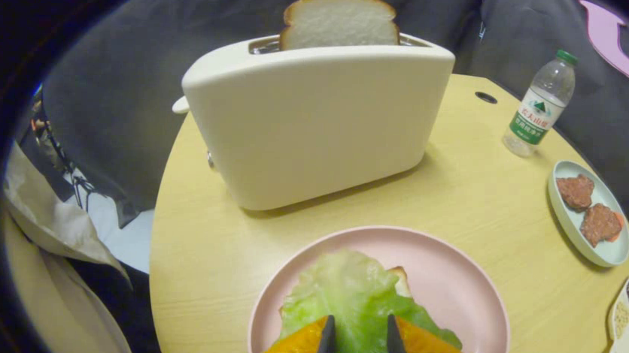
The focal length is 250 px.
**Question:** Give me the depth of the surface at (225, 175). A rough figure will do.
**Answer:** 20 cm.

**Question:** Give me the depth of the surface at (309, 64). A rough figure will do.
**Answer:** 14 cm.

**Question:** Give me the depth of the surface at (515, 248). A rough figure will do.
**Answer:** 19 cm.

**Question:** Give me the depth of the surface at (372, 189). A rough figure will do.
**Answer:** 26 cm.

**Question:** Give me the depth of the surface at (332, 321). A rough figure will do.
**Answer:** 11 cm.

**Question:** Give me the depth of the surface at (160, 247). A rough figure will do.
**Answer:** 24 cm.

